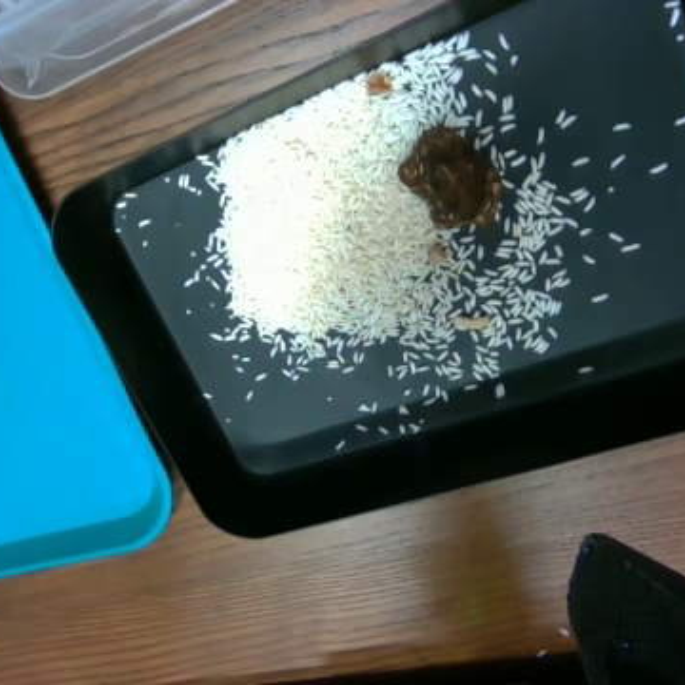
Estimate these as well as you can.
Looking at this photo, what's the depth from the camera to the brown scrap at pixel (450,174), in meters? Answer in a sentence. Relative to the camera, the brown scrap at pixel (450,174) sits at a depth of 0.239 m.
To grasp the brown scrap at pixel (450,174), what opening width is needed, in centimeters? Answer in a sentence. The true width of the brown scrap at pixel (450,174) is 2.9 cm.
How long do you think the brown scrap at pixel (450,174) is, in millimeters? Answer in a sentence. At full length, the brown scrap at pixel (450,174) measures close to 45 mm.
